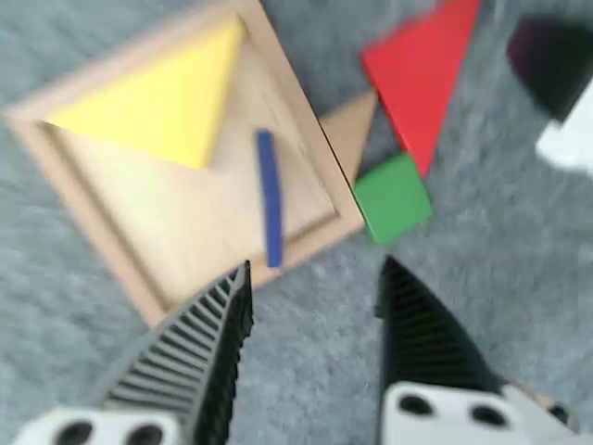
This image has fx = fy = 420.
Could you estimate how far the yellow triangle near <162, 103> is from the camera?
19.0 cm

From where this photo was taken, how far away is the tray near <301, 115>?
20.8 cm

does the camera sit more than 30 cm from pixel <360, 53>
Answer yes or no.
No

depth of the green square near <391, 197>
21.8 cm

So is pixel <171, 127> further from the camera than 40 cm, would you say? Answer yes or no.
No

